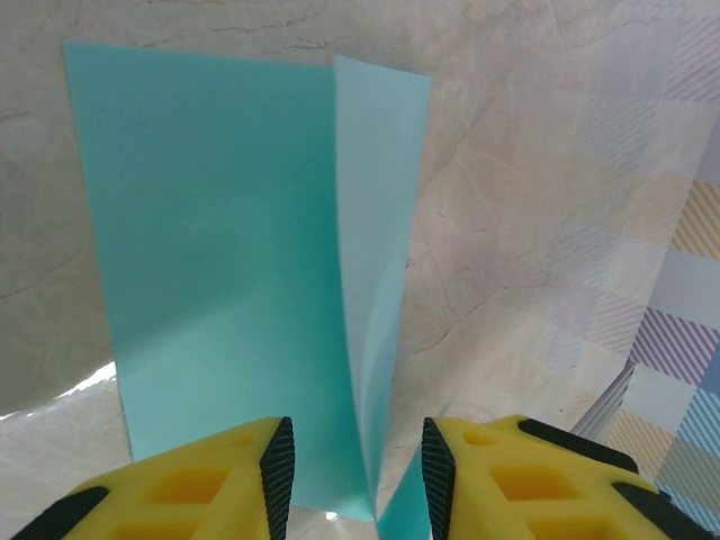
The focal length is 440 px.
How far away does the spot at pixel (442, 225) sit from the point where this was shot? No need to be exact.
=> 17 cm.
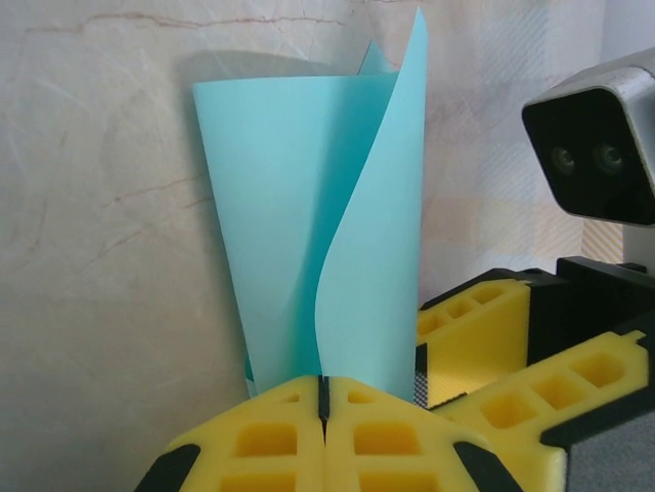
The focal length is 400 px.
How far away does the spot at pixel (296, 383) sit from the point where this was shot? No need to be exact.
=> 8 cm.
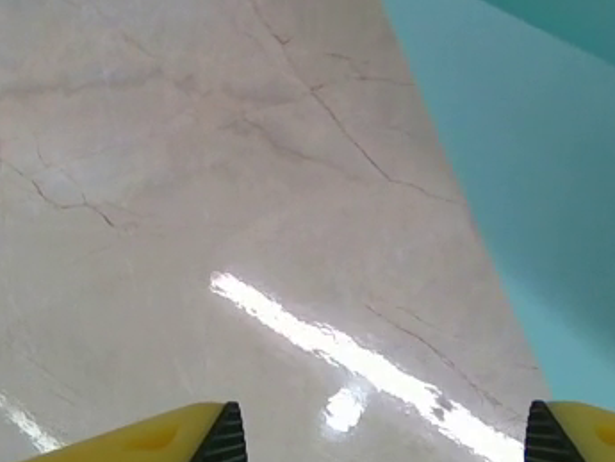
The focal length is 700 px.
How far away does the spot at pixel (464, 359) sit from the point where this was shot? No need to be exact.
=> 17 cm.
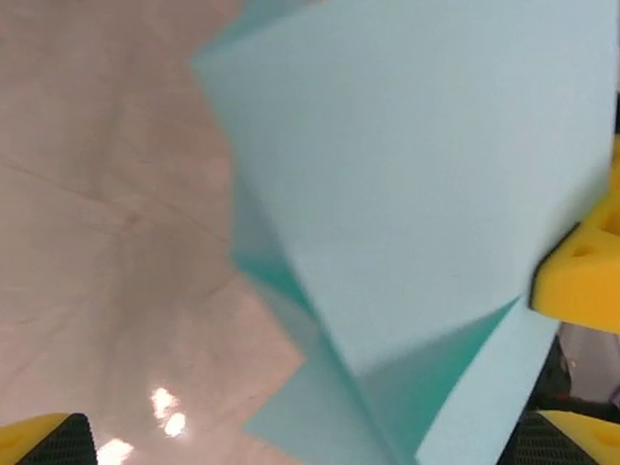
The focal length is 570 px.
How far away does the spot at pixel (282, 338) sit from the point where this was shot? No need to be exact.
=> 27 cm.
